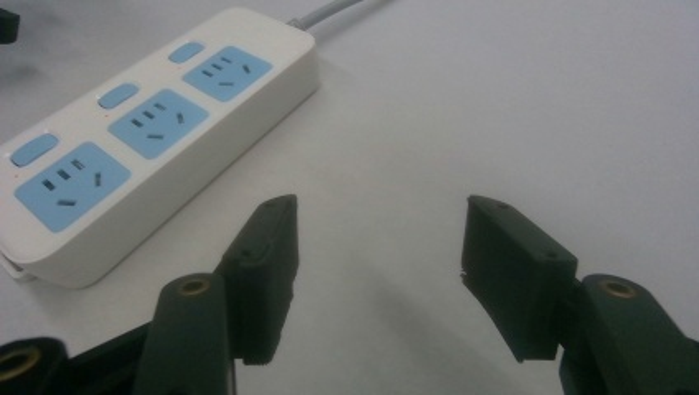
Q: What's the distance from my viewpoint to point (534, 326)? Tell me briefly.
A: Depth: 0.072 m.
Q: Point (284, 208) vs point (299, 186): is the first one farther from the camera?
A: No
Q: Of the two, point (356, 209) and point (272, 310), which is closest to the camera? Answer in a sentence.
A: Pretty sure it's point (272, 310).
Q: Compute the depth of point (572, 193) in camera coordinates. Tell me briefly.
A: Roughly 0.169 m from the viewpoint.
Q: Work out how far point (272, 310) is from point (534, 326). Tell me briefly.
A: Around 0.053 m.
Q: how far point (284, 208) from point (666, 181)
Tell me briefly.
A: roughly 0.186 m
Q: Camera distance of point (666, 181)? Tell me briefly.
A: Maybe 0.170 m.
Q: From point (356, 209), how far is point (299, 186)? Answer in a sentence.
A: I get 0.031 m.
